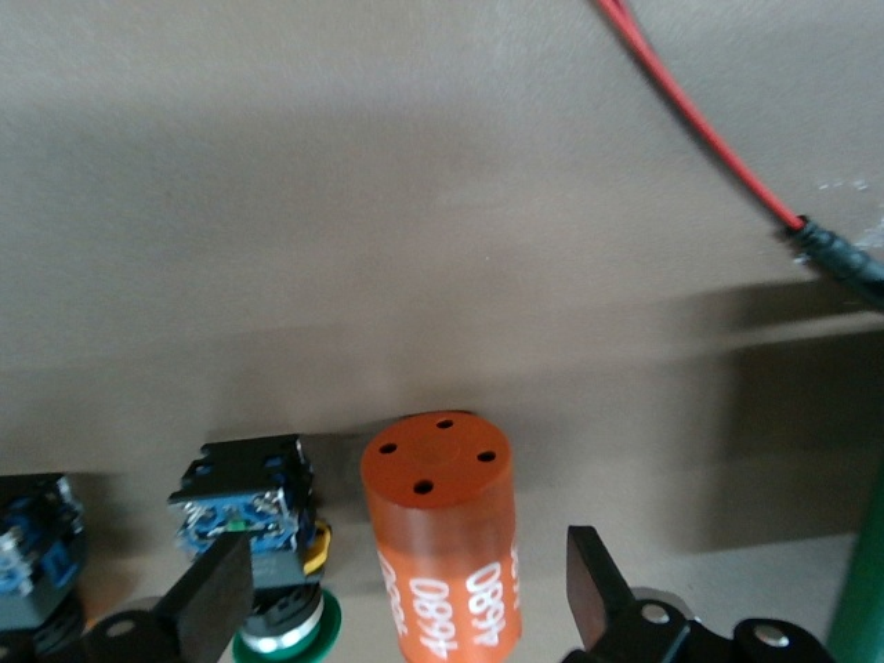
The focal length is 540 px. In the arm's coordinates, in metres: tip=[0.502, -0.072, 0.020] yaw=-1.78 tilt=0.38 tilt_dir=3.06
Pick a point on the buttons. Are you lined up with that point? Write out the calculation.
Buttons: pixel (247, 500)
Going straight down, the gripper lands at: (412, 539)
Offset right in the image ≈ -0.048 m
Offset up in the image ≈ 0.016 m
Image right, in the arm's axes = (cos(yaw), sin(yaw)) = (cos(-1.78), sin(-1.78)) = (-0.208, -0.978)
Image up, in the arm's axes = (-sin(yaw), cos(yaw)) = (0.978, -0.208)
Move = offset right × image right + offset up × image up = -0.048 × (-0.208, -0.978) + 0.016 × (0.978, -0.208) = (0.026, 0.044) m
Target = tip + move = (0.502, -0.072) + (0.026, 0.044) = (0.528, -0.028) m
Distance to move = √(0.026² + 0.044²) = 0.051 m
Lined up (within 0.02 m)? 0.051 ≥ 0.02, so no
